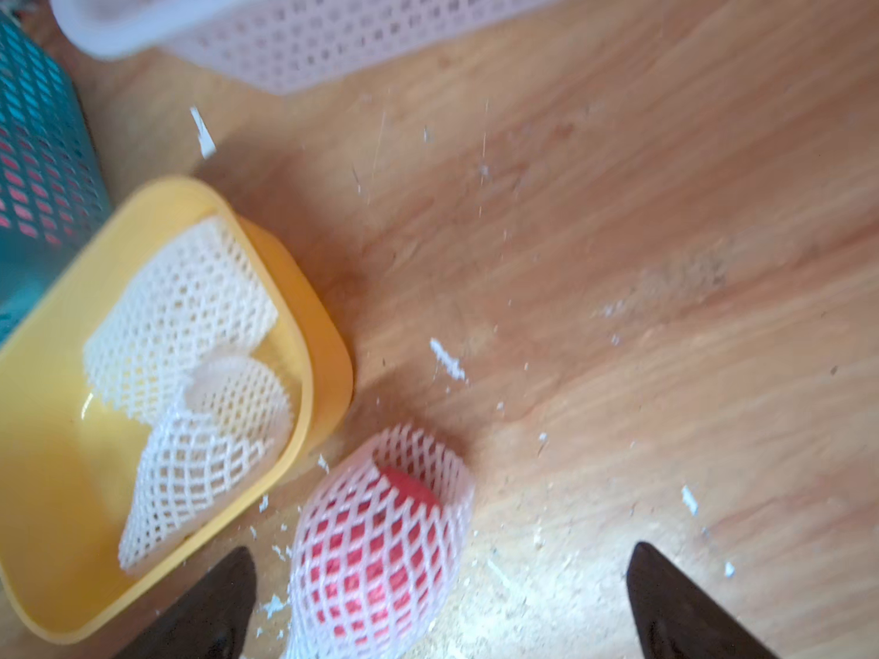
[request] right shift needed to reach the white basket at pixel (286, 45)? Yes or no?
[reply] no
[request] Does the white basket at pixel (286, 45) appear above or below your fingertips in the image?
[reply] The white basket at pixel (286, 45) appears above the fingertips in the image.
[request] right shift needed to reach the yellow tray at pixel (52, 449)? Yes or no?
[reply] no
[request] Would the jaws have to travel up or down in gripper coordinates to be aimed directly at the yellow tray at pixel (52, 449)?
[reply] Move the gripper down.
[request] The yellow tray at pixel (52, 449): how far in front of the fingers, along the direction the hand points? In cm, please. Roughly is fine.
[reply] 16 cm ahead.
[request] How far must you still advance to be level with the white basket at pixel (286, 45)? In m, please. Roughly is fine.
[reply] Around 0.19 m forward.
